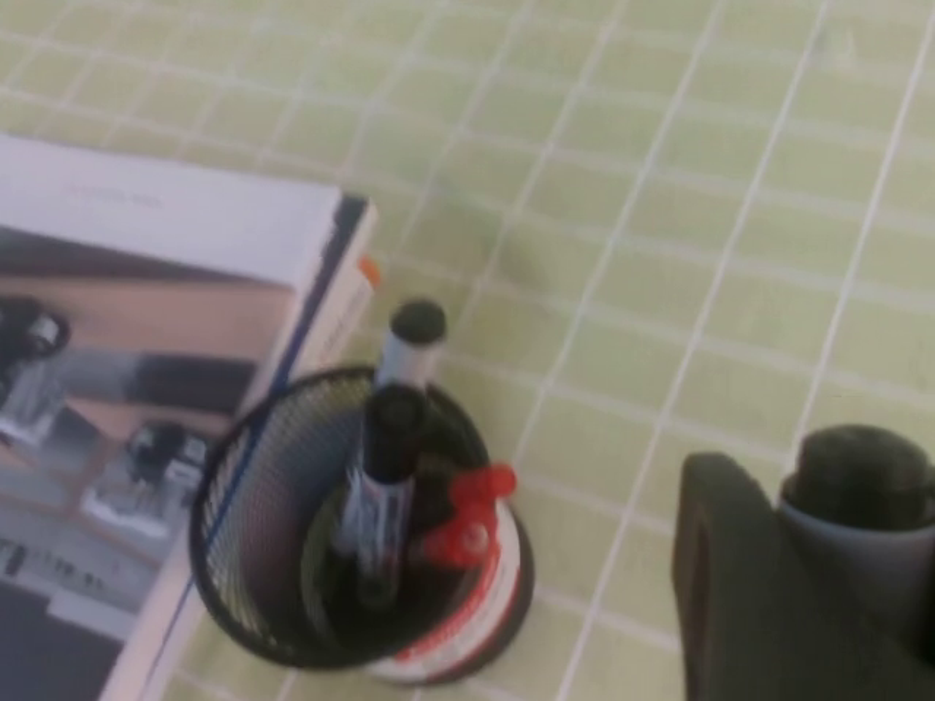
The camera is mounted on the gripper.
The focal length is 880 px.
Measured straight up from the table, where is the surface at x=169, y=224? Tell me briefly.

Measured up from the table, the surface at x=169, y=224 is at 6.5 cm.

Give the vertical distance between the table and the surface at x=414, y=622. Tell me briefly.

The surface at x=414, y=622 is 8.2 cm above the table.

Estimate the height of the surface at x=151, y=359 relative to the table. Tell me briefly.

Measured up from the table, the surface at x=151, y=359 is at 6.5 cm.

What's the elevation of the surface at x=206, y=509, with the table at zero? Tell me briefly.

Relative to the table, the height of the surface at x=206, y=509 is 9.7 cm.

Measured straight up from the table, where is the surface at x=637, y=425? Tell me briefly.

Relative to the table, the height of the surface at x=637, y=425 is 0.0 cm.

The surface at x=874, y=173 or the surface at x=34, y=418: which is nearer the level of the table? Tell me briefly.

Of the surface at x=874, y=173 and the surface at x=34, y=418, the surface at x=874, y=173 is lower.

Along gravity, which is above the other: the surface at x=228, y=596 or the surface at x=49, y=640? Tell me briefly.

The one that's higher is the surface at x=228, y=596.

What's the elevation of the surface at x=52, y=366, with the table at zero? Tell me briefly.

Relative to the table, the height of the surface at x=52, y=366 is 6.4 cm.

